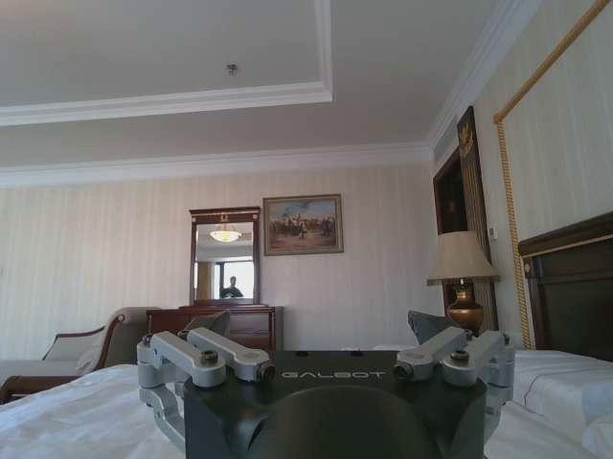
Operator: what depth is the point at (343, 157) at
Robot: 388.7 cm
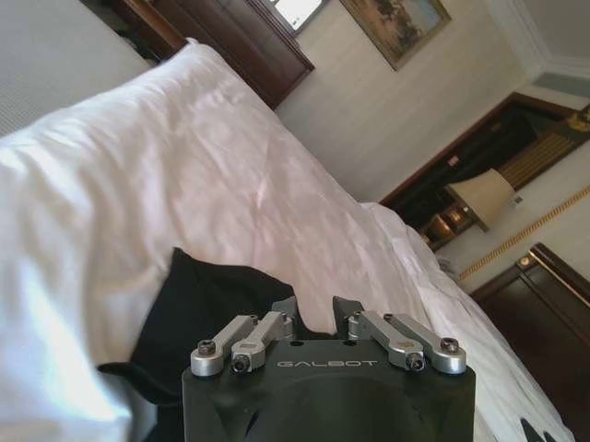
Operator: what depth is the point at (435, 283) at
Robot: 149.8 cm
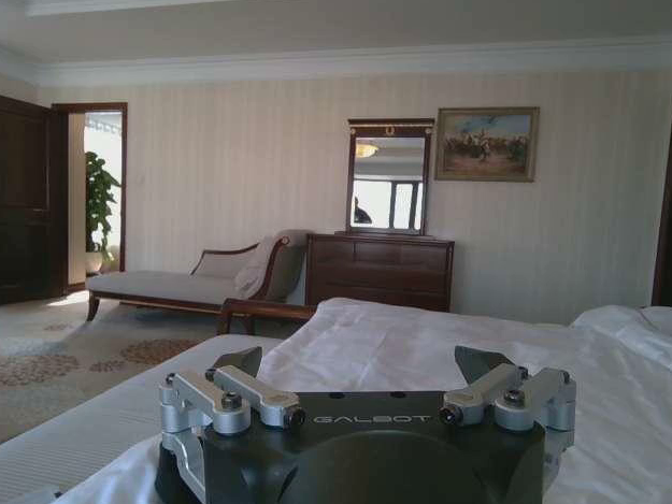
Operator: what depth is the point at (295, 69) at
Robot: 384.6 cm
